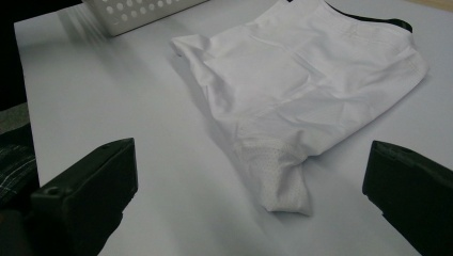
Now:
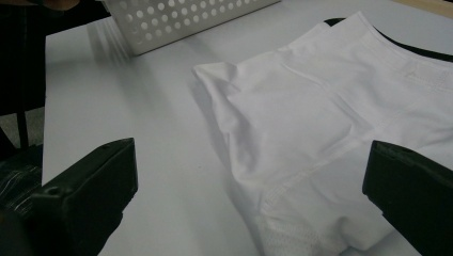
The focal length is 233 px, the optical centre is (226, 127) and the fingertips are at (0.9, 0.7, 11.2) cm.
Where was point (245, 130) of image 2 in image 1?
[220, 84]
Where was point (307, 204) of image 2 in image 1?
[274, 125]
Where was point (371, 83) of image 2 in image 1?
[323, 44]
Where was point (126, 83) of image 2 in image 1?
[106, 59]
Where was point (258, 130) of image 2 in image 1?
[231, 85]
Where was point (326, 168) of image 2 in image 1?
[289, 103]
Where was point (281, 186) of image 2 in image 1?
[253, 116]
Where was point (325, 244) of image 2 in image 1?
[289, 150]
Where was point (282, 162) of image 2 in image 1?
[253, 103]
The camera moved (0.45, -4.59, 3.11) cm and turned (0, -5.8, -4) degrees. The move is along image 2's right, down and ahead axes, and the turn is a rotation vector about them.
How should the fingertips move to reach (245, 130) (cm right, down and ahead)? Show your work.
Match in image 1: (220, 84)
Lens distortion: small
Without the rotation = (220, 84) rotated by (0, 5.8, 4) degrees = (247, 84)
Disparity in y = 84 − 130 = -46 px
Pixels from centre = 84 − 127 = -43 px
Depth = (focal length × move down − pixels from centre × move ahead) ÷ disparity = (233 × (-4.59) − (-43) × 3.11) ÷ (-46) = (-1069.47 − (-133.73)) ÷ (-46) = -935.74 ÷ (-46) = 20.3 cm
Right of the camera = (x − centre x) × depth ÷ focal length = (245 − 226) × 20.3 ÷ 233 = 1.7 cm
Down from the camera = (y − centre y) × depth ÷ focal length = (130 − 127) × 20.3 ÷ 233 = 0.3 cm
From the fingertips = (right, down, depth) − fingertips = (1.7, 0.3, 20.3) − (0.9, 0.7, 11.2) = (0.8, -0.4, 9.1) cm
If I closed now, would that point be between the fingertips? no
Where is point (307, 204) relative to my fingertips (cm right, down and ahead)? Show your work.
Match in image 1: (274, 125)
Lens distortion: small
Without the rotation = (274, 125) rotated by (0, 5.8, 4) degrees = (299, 129)
Disparity in y = 129 − 204 = -75 px
Pixels from centre = 129 − 127 = 2 px
Depth = (focal length × move down − pixels from centre × move ahead) ÷ disparity = (233 × (-4.59) − 2 × 3.11) ÷ (-75) = (-1069.47 − 6.22) ÷ (-75) = -1075.69 ÷ (-75) = 14.3 cm
Right of the camera = (x − centre x) × depth ÷ focal length = (307 − 226) × 14.3 ÷ 233 = 5.0 cm
Down from the camera = (y − centre y) × depth ÷ focal length = (204 − 127) × 14.3 ÷ 233 = 4.7 cm
From the fingertips = (right, down, depth) − fingertips = (5.0, 4.7, 14.3) − (0.9, 0.7, 11.2) = (4.1, 4.0, 3.1) cm
If I closed now, would that point be between the fingertips? no
